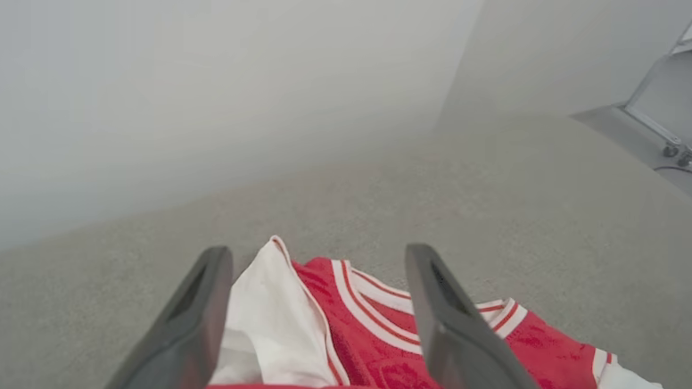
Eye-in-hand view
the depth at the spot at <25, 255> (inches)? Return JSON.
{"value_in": 14.0}

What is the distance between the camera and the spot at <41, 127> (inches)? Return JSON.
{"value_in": 16.7}

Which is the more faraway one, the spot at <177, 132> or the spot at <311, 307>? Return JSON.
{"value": "spot at <177, 132>"}

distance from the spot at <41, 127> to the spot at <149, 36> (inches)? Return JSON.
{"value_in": 5.6}

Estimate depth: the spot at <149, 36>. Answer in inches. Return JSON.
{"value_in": 16.8}

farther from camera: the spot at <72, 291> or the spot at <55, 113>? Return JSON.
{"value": "spot at <55, 113>"}

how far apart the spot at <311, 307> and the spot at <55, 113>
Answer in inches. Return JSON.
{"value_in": 12.9}

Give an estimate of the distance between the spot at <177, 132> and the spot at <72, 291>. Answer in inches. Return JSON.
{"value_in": 9.4}

